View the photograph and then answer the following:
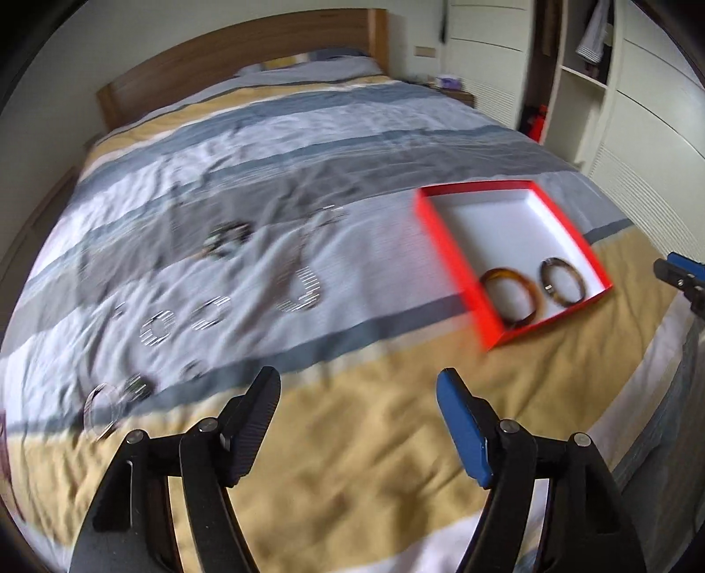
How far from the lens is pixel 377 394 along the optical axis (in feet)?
0.69

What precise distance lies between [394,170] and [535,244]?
0.25 metres

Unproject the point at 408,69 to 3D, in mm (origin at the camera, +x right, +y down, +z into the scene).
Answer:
(355, -1615, 1372)

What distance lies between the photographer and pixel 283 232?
1.087 feet

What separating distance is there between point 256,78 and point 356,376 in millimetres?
1474

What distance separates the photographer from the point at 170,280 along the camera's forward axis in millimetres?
289

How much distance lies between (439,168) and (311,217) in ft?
0.81

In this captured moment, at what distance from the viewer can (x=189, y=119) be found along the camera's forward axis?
0.83 meters

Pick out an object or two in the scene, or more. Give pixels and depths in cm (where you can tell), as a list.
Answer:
- silver ring [102, 410]
- red box [445, 247]: 28.0 cm
- darker brown bangle [564, 282]
- amber bangle [509, 298]

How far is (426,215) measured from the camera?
0.30m

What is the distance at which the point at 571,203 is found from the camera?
0.37 metres

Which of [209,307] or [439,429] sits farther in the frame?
[209,307]

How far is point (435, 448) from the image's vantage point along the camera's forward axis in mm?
182

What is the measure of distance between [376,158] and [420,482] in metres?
0.49

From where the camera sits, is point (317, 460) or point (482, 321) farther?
point (482, 321)

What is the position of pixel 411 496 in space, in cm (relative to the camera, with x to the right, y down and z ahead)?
(4.0, 14.7, 16.1)

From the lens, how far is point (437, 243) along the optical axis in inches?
11.75

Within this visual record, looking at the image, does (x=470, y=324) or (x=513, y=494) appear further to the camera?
(x=470, y=324)
